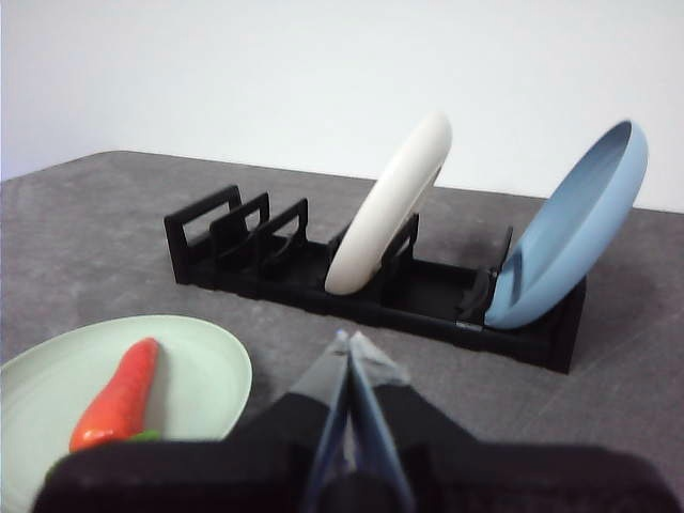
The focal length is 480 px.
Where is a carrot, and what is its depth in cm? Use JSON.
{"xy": [114, 416], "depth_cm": 29.9}
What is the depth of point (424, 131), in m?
0.366
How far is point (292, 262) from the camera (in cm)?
54.9
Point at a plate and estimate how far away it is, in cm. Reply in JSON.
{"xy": [545, 243], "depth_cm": 44.8}
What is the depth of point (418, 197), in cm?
39.0
